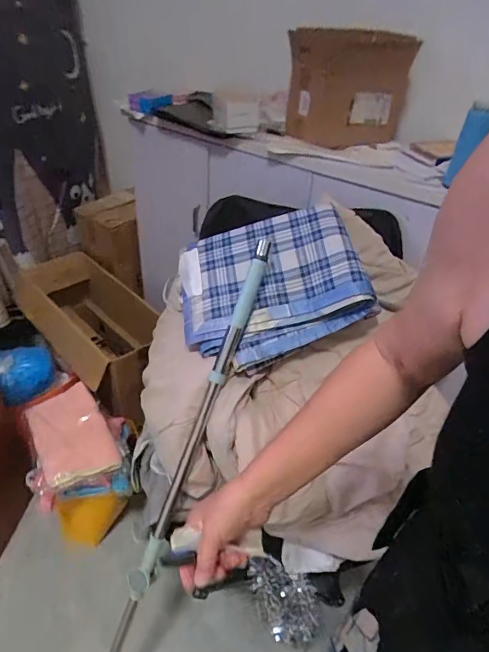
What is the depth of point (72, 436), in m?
1.178
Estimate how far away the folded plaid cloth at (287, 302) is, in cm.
92.0
